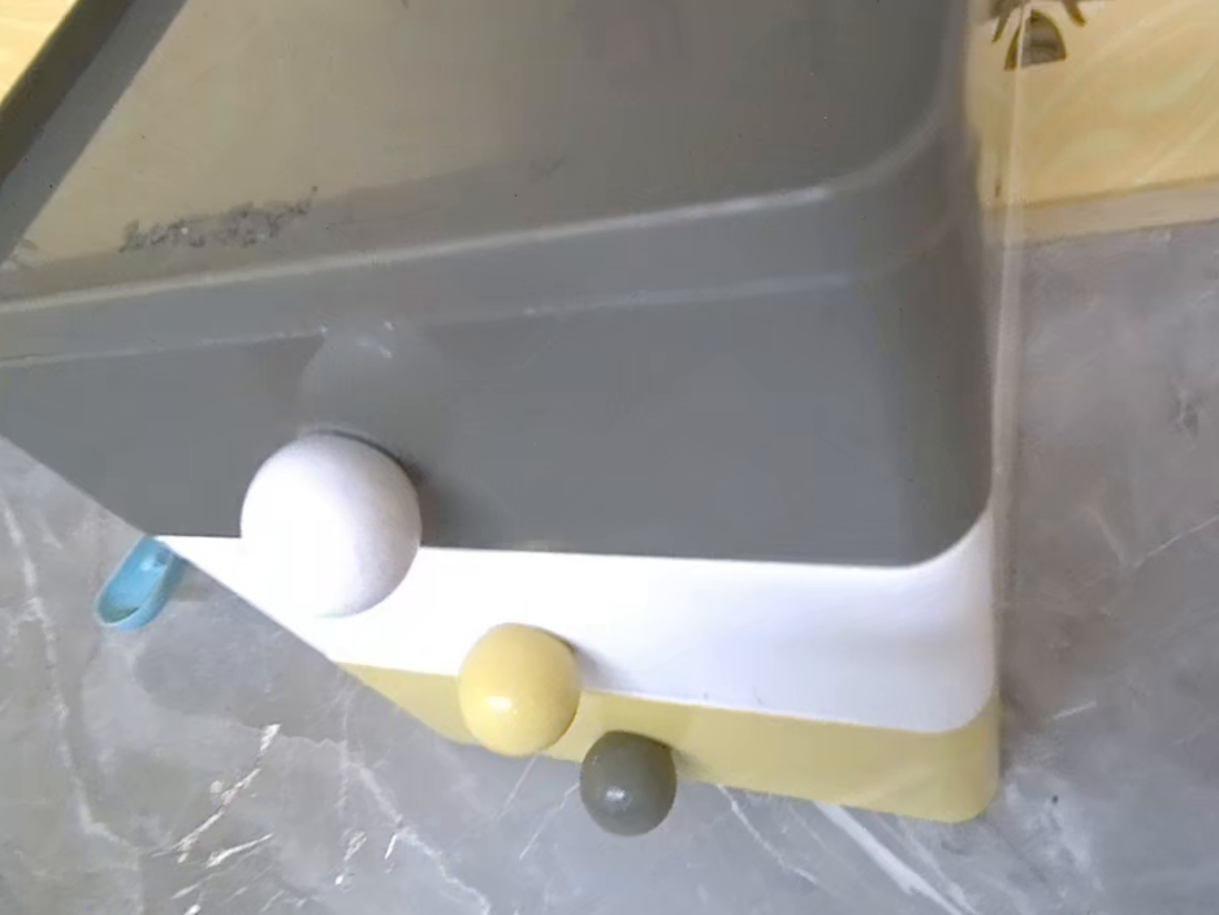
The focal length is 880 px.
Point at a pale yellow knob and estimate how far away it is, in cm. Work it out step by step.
Location: (517, 672)
Opposite edges: (519, 625), (519, 755)
Apparent size = 755 - 625 = 130 px
Real size ≈ 2.8 cm
Distance from the camera = focal length * real size / apparent size = 880 * 2.8 / 130 = 19.0 cm
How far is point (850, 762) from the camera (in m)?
0.23
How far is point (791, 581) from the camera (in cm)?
15.4
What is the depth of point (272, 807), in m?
0.35
